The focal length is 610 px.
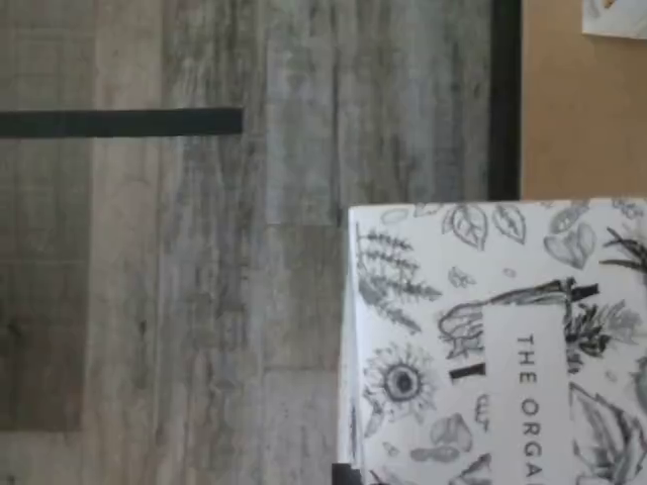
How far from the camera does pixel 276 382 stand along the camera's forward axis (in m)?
0.405

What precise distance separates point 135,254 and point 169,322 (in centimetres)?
5.2

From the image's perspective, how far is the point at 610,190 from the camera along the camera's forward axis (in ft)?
1.104

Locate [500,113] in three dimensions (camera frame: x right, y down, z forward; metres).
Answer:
(0.113, -0.094, 0.410)

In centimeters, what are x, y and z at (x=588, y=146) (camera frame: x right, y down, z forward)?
(14.1, -5.9, 33.8)

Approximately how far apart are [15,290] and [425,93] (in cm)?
30.6

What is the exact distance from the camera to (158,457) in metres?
0.403

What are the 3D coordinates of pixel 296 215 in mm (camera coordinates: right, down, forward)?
(-24, -26, 411)

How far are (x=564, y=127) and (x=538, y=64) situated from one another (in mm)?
38

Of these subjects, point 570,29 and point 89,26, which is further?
point 89,26

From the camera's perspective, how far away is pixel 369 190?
41.2 cm

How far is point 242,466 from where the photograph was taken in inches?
15.84

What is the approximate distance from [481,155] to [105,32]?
270mm

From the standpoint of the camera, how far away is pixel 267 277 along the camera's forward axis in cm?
40.9

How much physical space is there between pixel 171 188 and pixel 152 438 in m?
0.166

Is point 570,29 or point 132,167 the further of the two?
point 132,167

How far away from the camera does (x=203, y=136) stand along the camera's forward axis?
0.415 m

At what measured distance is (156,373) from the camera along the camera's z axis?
0.407 metres

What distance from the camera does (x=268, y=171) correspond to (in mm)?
412

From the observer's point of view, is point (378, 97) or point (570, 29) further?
point (378, 97)

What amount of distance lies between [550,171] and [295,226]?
164mm
